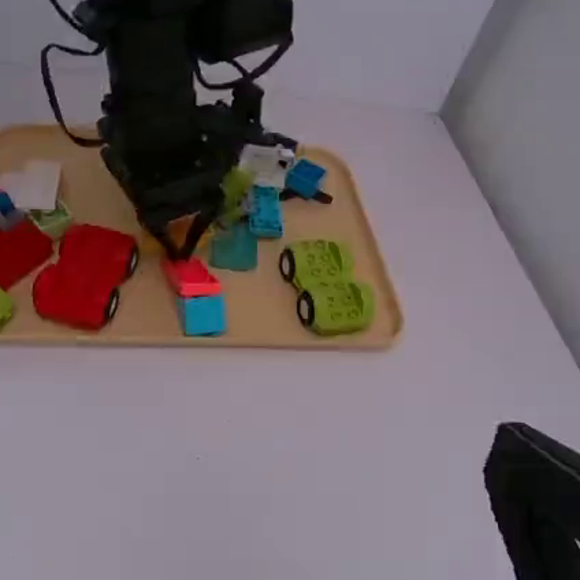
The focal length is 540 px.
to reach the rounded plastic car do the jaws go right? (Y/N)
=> N
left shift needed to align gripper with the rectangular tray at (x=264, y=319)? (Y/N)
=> N
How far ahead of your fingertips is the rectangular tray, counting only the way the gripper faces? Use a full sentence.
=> Moving straight along its axis, the tool tip reaches the level of the rectangular tray after 31.4cm.
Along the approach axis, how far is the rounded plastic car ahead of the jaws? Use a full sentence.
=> The forward distance from the fingertips along the tool axis to the rounded plastic car is 30.2cm.
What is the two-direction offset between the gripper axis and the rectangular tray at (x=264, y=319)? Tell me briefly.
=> Move the gripper 2.6cm right and 17.0cm down.
